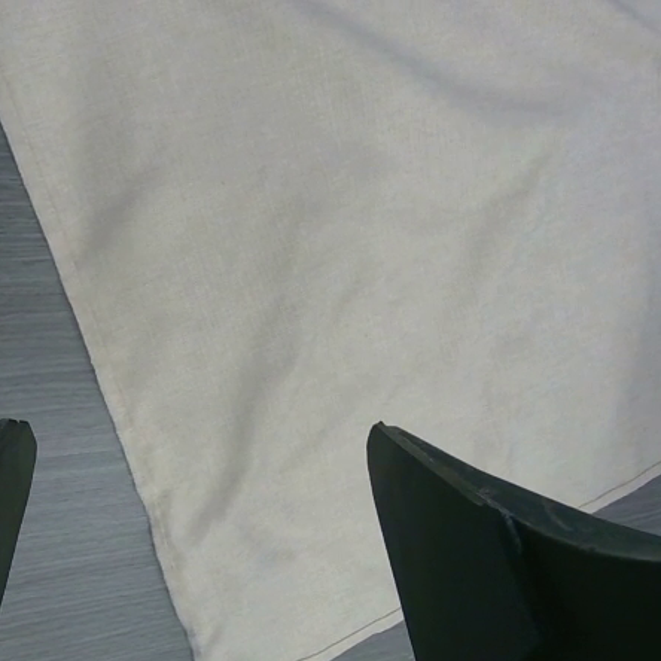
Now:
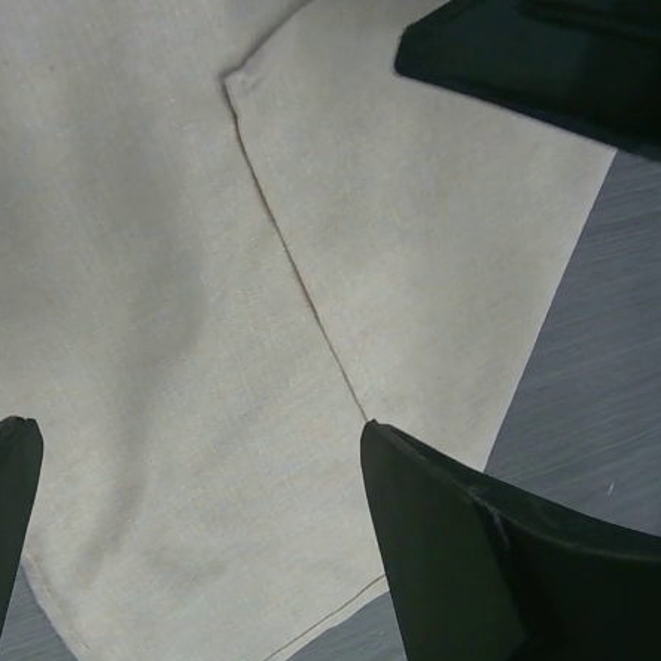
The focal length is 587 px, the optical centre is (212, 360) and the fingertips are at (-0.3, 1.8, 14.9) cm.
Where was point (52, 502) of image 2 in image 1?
[182, 472]
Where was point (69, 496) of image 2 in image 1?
[193, 470]
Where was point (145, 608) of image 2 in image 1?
[235, 573]
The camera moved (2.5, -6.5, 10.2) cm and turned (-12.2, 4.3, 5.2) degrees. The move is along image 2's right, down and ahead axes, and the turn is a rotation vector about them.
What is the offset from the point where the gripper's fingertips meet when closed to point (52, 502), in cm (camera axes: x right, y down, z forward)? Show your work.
In image 1: (182, 472)
Lens distortion: small
With the camera's turn undone = (182, 472) rotated by (12.2, -4.3, -5.2) degrees = (143, 350)
Parallax in y = 350 - 502 = -152 px
Pixels from centre = 350 - 360 = -10 px
Depth = (focal length * move down - pixels from centre * move ahead) / parallax = (587 * (-6.5) - (-10) * 10.2) / (-152) = (-3815.5 - (-102)) / (-152) = -3713.5 / (-152) = 24.4 cm
Right of the camera = (x - centre x) * depth / focal length = (52 - 212) * 24.4 / 587 = -6.7 cm
Down from the camera = (y - centre y) * depth / focal length = (502 - 360) * 24.4 / 587 = 5.9 cm
From the fingertips = (right, down, depth) - fingertips = (-6.7, 5.9, 24.4) - (-0.3, 1.8, 14.9) = (-6.4, 4.1, 9.5) cm
Between the fingers? no
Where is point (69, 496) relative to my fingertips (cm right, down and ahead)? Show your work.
In image 1: (193, 470)
Lens distortion: small
With the camera's turn undone = (193, 470) rotated by (12.2, -4.3, -5.2) degrees = (154, 347)
Parallax in y = 347 - 496 = -149 px
Pixels from centre = 347 - 360 = -13 px
Depth = (focal length * move down - pixels from centre * move ahead) / parallax = (587 * (-6.5) - (-13) * 10.2) / (-149) = (-3815.5 - (-132.6)) / (-149) = -3682.9 / (-149) = 24.7 cm
Right of the camera = (x - centre x) * depth / focal length = (69 - 212) * 24.7 / 587 = -6.0 cm
Down from the camera = (y - centre y) * depth / focal length = (496 - 360) * 24.7 / 587 = 5.7 cm
From the fingertips = (right, down, depth) - fingertips = (-6.0, 5.7, 24.7) - (-0.3, 1.8, 14.9) = (-5.7, 3.9, 9.8) cm
Between the fingers? no
